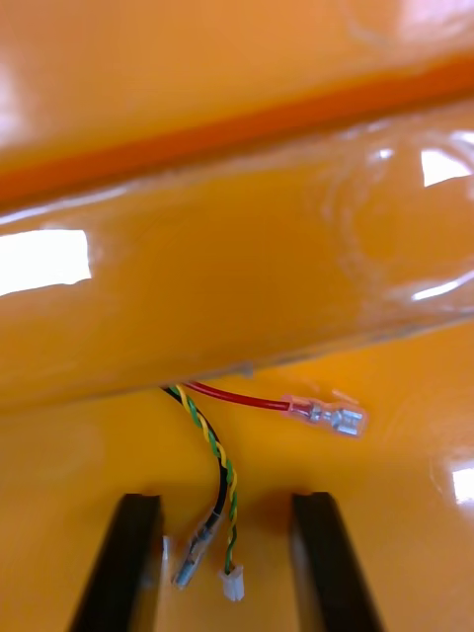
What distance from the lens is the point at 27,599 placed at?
113 millimetres

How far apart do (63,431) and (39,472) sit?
0.015m

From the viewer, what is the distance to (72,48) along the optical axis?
0.274 feet

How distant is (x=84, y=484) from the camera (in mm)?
105

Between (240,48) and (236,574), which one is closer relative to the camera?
(240,48)

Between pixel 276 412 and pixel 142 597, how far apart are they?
49 mm

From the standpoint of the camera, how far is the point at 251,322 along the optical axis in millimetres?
94

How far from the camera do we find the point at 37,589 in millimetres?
112

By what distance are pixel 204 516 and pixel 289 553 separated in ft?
0.083

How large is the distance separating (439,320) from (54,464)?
0.349 feet

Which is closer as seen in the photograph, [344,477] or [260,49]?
[260,49]

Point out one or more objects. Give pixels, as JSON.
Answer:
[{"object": "orange bin wall", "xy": [238, 286]}]

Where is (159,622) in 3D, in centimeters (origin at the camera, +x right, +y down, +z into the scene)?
(-2.0, 9.1, 11.4)

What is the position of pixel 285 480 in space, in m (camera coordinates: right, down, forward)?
(0.015, 0.044, 0.104)

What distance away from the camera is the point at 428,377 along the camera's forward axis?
0.099 metres

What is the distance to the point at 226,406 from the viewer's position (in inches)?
3.96

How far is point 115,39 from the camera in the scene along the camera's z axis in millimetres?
83

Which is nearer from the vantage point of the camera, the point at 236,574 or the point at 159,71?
the point at 159,71
